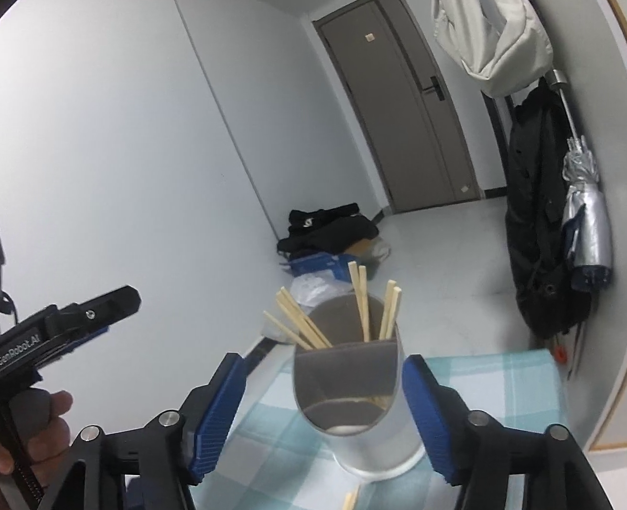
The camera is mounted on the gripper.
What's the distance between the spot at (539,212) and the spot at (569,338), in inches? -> 20.4 inches
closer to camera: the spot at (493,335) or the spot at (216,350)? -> the spot at (493,335)
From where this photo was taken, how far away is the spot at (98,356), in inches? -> 31.0 inches
